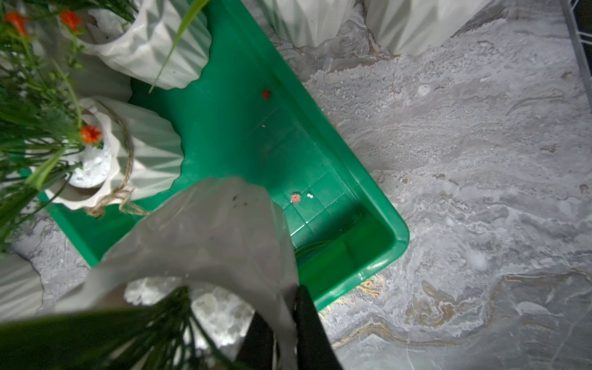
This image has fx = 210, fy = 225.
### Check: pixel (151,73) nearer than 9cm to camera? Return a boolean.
false

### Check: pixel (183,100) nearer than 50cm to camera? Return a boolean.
true

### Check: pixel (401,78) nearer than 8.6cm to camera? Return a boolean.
false

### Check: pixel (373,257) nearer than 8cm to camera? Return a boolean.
false

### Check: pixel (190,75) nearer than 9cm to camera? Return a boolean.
false

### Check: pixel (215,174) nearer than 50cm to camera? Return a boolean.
true

